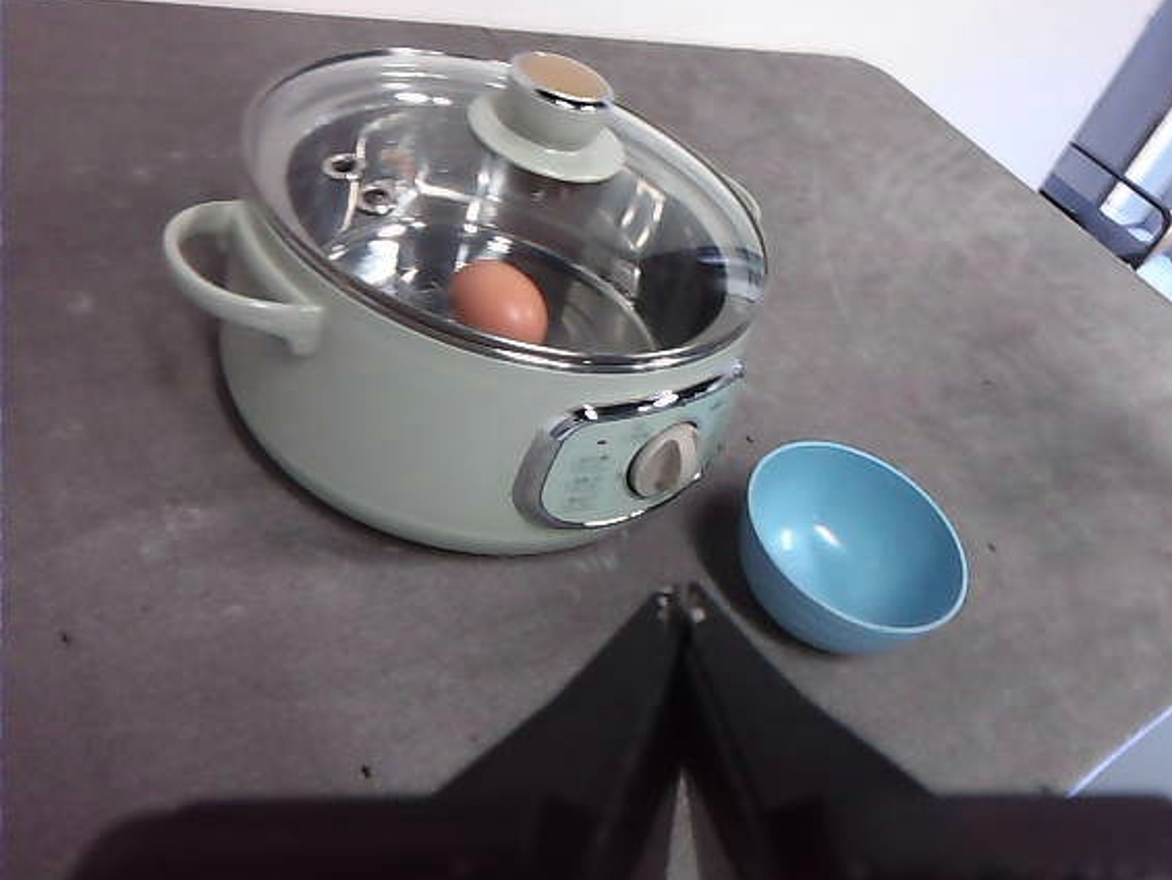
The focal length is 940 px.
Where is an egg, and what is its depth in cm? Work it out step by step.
Location: (498, 304)
Edges: (450, 287), (547, 309)
Size in pixels = sqrt((547 - 450)^2 + (309 - 287)^2) = 99 px
Physical size: about 5.0 cm
Depth = focal length * physical size / size in pixels = 940 * 5.0 / 99 = 47.5 cm
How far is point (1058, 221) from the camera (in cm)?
101.1
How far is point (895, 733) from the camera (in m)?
0.455
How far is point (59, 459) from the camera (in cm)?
40.9
